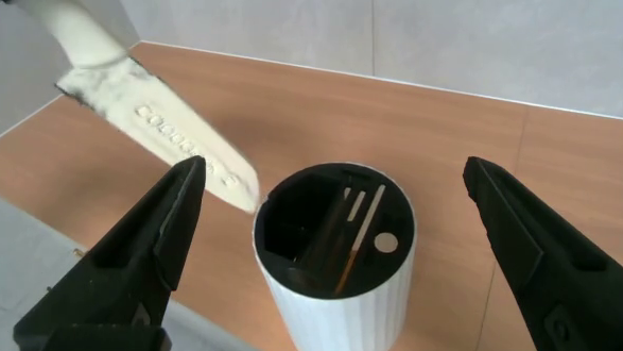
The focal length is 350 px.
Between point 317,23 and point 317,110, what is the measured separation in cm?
18.8

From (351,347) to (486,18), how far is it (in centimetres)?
57.1

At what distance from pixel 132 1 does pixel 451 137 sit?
38.56 inches

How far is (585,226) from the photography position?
49.4cm

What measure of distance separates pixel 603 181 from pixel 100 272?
2.268 feet

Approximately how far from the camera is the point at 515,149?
609mm

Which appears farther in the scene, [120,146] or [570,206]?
[120,146]

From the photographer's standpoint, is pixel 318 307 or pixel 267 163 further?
pixel 267 163

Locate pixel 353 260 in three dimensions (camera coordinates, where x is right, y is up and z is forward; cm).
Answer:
(3.6, -7.2, 29.4)

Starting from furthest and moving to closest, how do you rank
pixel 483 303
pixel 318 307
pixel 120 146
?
pixel 120 146 > pixel 483 303 > pixel 318 307

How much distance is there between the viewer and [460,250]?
0.49 metres

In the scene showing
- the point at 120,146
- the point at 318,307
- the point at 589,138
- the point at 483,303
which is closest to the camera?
the point at 318,307

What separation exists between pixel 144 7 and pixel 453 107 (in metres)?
0.91

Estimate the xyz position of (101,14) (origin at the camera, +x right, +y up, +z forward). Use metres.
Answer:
(-0.588, 0.450, 0.954)

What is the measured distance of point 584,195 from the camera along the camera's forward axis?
530 mm

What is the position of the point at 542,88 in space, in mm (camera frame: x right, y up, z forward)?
(423, 158, 624)

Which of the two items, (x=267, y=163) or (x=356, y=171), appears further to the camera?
(x=267, y=163)

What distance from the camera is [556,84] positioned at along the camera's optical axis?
60.8cm

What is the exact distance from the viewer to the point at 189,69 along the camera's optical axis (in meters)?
0.98

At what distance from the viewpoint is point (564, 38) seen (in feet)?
1.82

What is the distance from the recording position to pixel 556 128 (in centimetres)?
62.5

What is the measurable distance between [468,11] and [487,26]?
4.2cm

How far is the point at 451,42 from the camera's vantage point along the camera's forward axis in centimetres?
64.8
